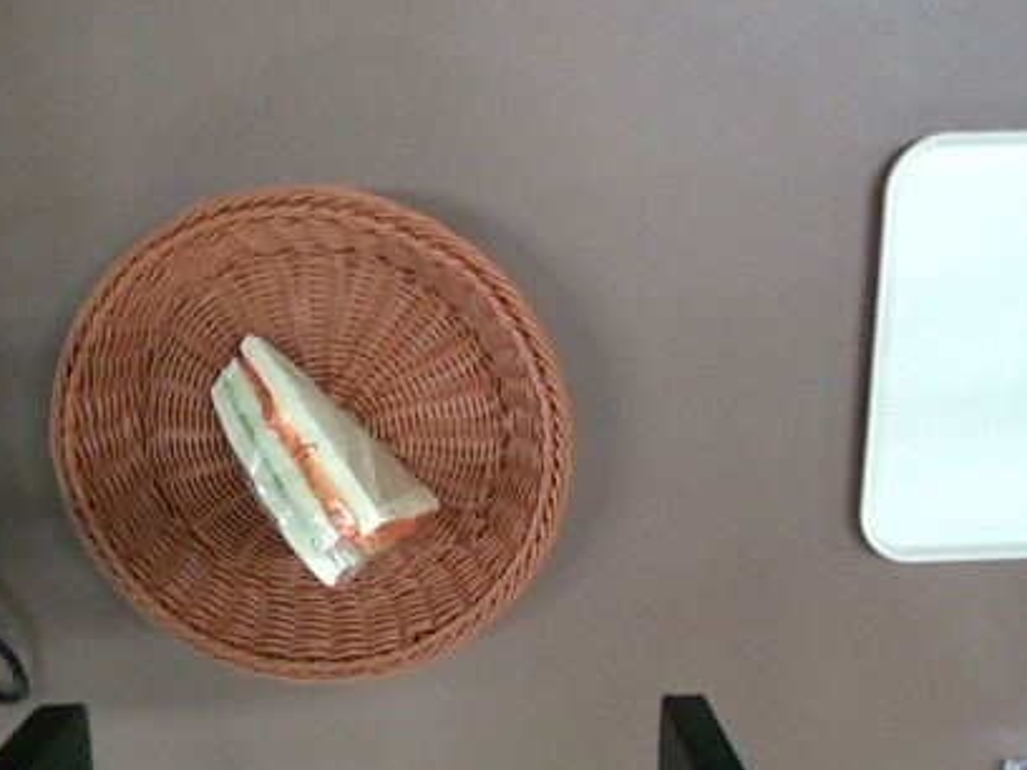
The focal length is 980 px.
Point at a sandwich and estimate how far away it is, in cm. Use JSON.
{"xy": [341, 502], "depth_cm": 49.5}
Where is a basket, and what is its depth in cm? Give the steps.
Position in the image: (398, 315)
Edges: (78, 316), (547, 550)
Span in the image = √((547 - 78)² + (550 - 316)²) = 524 px
Actual span ≈ 29.3 cm
Depth = focal length · actual span / span in the image = 980 · 29.3 / 524 = 54.8 cm
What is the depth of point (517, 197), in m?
0.567
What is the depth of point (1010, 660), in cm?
65.2
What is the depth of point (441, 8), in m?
0.540
